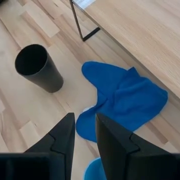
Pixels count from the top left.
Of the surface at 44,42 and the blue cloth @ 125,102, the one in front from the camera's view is the blue cloth @ 125,102.
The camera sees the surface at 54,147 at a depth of 0.06 m.
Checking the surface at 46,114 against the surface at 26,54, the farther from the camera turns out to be the surface at 46,114.
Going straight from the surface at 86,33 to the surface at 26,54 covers 0.21 m.
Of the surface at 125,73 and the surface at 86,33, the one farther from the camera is the surface at 86,33.
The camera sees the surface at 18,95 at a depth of 0.45 m.
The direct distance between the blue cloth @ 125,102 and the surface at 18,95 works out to 0.30 m.
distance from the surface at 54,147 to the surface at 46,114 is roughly 0.37 m
